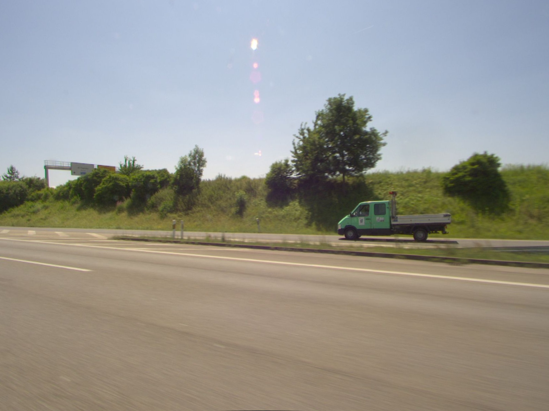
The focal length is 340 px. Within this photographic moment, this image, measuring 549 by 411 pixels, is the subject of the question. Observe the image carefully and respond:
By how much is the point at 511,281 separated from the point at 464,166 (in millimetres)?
20060

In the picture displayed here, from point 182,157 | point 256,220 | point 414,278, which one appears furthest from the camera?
point 182,157

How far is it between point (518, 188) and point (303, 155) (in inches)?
697

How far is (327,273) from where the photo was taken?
335 inches

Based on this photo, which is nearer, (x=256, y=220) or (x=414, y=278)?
(x=414, y=278)

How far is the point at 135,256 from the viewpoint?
11.2 m

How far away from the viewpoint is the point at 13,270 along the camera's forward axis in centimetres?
823

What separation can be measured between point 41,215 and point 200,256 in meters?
43.1

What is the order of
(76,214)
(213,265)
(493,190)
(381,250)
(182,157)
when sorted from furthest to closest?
1. (76,214)
2. (182,157)
3. (493,190)
4. (381,250)
5. (213,265)

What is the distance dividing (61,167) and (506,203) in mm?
74371

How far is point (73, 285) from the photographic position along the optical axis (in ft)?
22.1

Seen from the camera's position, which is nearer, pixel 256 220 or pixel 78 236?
pixel 78 236

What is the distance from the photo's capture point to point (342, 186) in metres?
31.3

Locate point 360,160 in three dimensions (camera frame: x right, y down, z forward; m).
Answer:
(7.04, -3.53, 28.17)

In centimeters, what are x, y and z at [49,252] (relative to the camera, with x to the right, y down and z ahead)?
(-824, 167, 1200)

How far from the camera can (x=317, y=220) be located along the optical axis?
27.5 meters

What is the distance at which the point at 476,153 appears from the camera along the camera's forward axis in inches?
991

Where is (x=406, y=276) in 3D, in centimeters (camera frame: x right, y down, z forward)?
(312, 162, 808)

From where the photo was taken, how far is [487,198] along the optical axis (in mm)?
24547

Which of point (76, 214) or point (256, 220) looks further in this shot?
point (76, 214)

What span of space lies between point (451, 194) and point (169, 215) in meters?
26.1

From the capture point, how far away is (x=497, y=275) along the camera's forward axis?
8591mm

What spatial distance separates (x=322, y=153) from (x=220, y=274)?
2471cm
